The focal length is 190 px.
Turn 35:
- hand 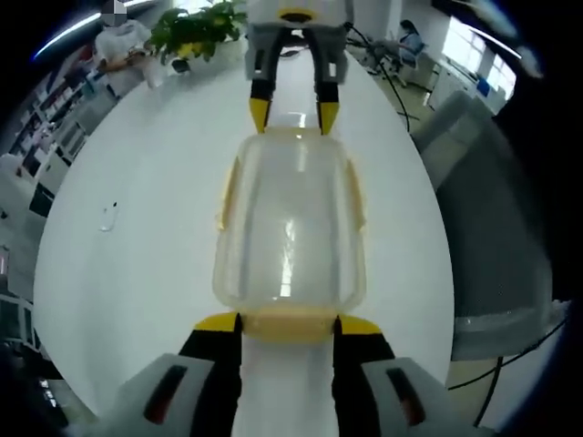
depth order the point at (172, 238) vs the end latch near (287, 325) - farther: The point at (172, 238).
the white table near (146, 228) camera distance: 24.1 cm.
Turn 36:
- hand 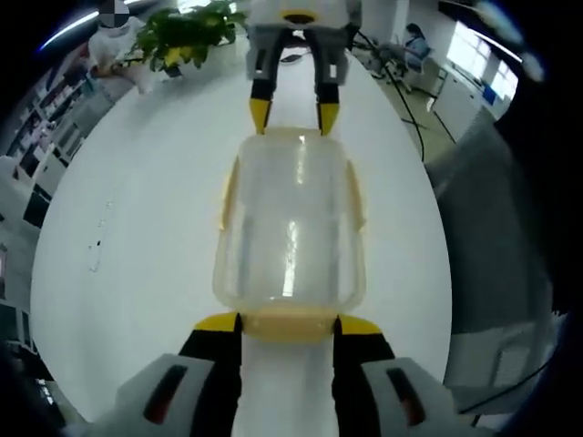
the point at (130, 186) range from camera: 27.0 cm.
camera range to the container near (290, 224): 19.9 cm.
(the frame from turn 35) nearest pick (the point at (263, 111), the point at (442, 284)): The point at (263, 111).
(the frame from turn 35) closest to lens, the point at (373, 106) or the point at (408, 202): The point at (408, 202).
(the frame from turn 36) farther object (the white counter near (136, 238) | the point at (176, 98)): The point at (176, 98).
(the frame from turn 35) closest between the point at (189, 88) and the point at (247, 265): The point at (247, 265).
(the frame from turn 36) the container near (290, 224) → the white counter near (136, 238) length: 23.8 cm.
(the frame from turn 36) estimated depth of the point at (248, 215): 20.3 cm.
